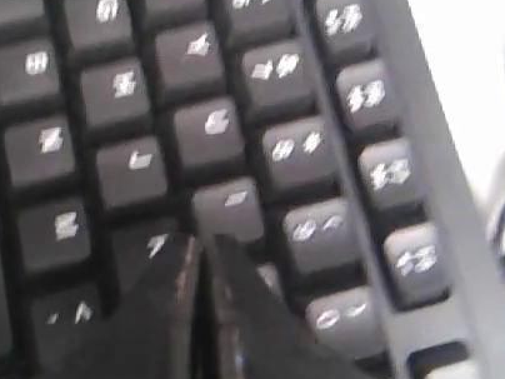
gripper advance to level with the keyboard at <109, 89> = 0.038 metres
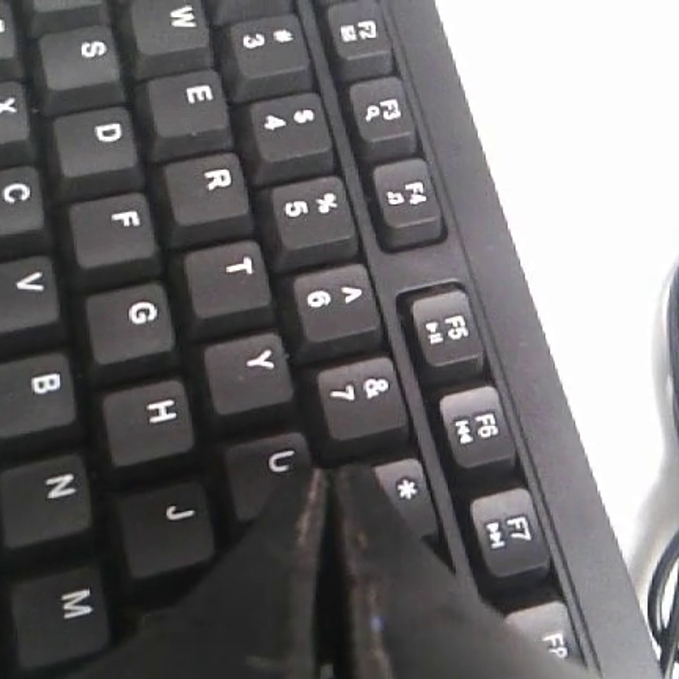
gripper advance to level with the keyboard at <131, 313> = 0.036 metres
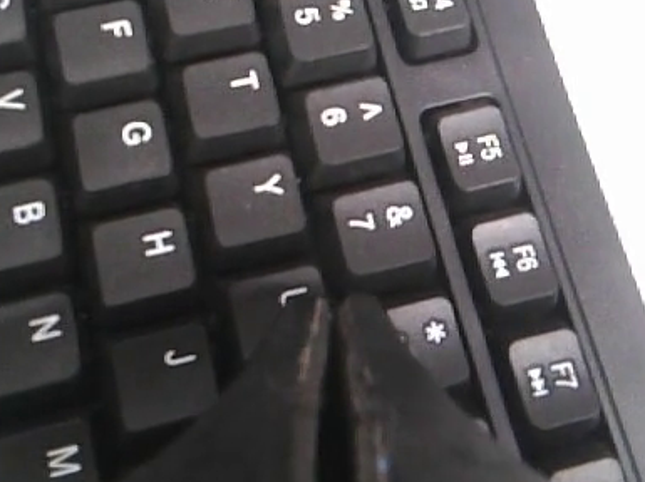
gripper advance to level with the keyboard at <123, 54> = 0.038 metres
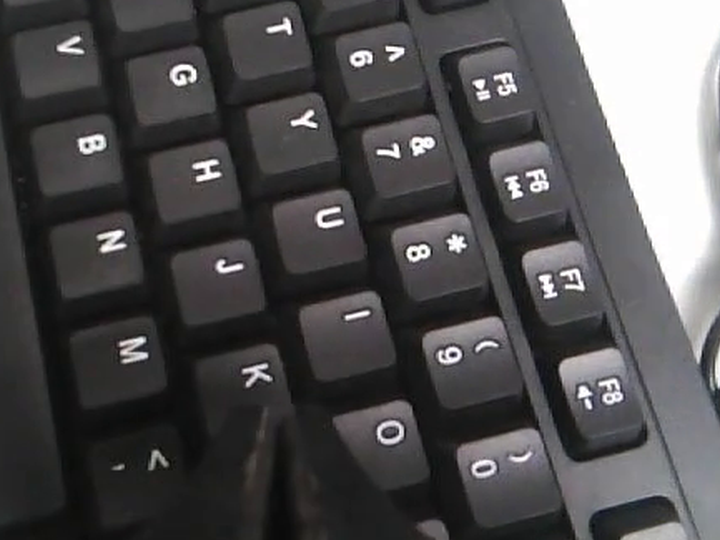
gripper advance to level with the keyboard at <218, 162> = 0.043 metres
